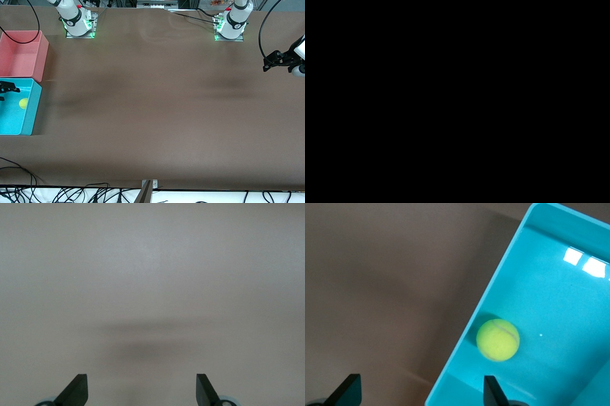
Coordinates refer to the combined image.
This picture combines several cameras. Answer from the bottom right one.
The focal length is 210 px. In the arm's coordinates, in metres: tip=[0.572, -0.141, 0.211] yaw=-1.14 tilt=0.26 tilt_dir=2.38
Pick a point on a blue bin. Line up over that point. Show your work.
Blue bin: pixel (566, 303)
Spot straight below the gripper: (459, 313)
Error right in the image ~ 0.166 m
Error up in the image ~ 0.022 m
Image right, in the arm's axes = (cos(yaw), sin(yaw)) = (cos(-1.14), sin(-1.14)) = (0.418, -0.909)
Image up, in the arm's axes = (-sin(yaw), cos(yaw)) = (0.909, 0.418)
Move = error right * image right + error up * image up = 0.166 * (0.418, -0.909) + 0.022 * (0.909, 0.418) = (0.089, -0.142) m
Goal = tip + move = (0.572, -0.141) + (0.089, -0.142) = (0.661, -0.283) m
Length of the move = sqrt(0.089**2 + (-0.142)**2) = 0.168 m
Lined up already (within 0.02 m)? 0.168 >= 0.02, so no
